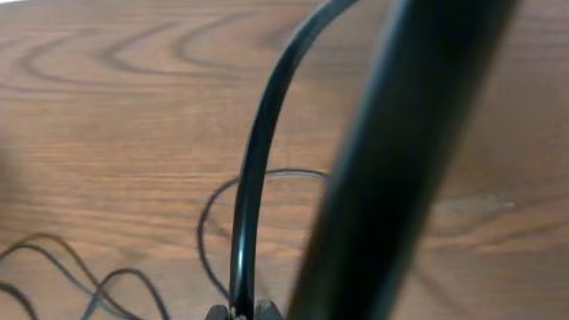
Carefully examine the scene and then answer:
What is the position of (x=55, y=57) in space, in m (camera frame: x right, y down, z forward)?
(-0.288, -0.129, 0.532)

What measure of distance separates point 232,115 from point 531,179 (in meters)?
0.30

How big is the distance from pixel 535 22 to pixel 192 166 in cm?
39.2

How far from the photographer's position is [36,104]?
1.675ft

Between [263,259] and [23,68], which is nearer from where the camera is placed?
[263,259]

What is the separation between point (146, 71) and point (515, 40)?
1.323ft

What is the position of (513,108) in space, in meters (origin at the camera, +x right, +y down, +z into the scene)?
(0.226, -0.051, 0.473)

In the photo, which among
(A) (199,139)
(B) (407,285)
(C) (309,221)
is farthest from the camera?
(A) (199,139)

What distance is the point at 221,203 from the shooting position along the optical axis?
0.46m

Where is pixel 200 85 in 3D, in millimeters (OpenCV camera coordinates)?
(-97, -85, 505)

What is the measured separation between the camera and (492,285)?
41.6 cm

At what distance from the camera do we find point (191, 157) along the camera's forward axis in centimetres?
47.5

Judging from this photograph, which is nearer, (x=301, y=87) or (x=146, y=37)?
(x=301, y=87)

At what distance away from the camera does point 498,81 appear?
19.07 inches

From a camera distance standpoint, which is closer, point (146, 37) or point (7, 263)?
point (7, 263)

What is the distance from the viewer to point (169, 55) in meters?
0.52

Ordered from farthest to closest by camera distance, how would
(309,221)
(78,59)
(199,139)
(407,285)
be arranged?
(78,59) → (199,139) → (309,221) → (407,285)

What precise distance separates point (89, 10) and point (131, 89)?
0.14m

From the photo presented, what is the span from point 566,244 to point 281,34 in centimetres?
35.3

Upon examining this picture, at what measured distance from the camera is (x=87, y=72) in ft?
1.71

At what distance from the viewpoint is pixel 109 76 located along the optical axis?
516 millimetres

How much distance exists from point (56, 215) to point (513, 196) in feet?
1.54

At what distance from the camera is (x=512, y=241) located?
0.43m
